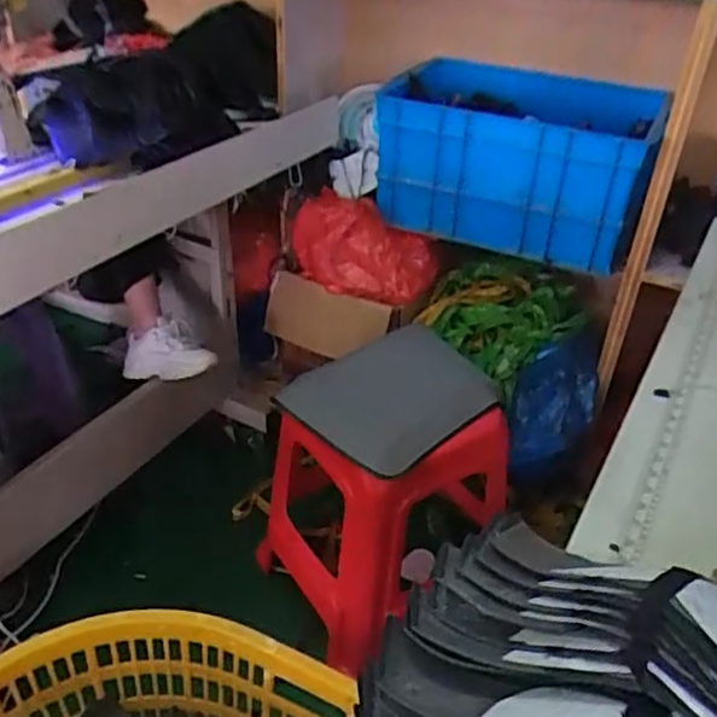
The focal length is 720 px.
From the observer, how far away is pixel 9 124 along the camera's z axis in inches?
54.85

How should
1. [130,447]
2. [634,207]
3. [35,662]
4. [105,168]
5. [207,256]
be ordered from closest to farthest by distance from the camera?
1. [35,662]
2. [634,207]
3. [105,168]
4. [130,447]
5. [207,256]

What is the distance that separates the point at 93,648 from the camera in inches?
32.10

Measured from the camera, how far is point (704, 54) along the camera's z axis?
1.041m

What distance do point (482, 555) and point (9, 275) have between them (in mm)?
852

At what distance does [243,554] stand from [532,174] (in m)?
1.066

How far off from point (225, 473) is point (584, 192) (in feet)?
3.504

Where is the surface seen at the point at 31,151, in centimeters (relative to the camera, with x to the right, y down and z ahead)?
(-67.2, -42.6, 147.4)

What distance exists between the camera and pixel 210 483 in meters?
1.753

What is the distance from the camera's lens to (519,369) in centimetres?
162.5

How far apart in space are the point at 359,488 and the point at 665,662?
2.857 ft

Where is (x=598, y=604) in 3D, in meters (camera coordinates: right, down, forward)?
(0.131, 0.134, 0.390)

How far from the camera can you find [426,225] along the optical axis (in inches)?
61.52

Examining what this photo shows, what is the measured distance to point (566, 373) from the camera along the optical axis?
1566mm

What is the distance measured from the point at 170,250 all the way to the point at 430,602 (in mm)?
1578

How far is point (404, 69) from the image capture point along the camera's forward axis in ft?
4.273

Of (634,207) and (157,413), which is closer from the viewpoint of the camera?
(634,207)

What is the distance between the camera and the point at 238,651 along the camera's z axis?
0.804m

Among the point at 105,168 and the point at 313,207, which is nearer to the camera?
the point at 105,168

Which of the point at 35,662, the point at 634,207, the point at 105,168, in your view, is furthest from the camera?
the point at 105,168

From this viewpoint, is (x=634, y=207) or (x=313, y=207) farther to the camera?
(x=313, y=207)

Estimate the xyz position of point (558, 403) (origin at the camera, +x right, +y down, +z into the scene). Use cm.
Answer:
(43.0, 9.7, 154.2)

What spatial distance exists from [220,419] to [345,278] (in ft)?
1.745
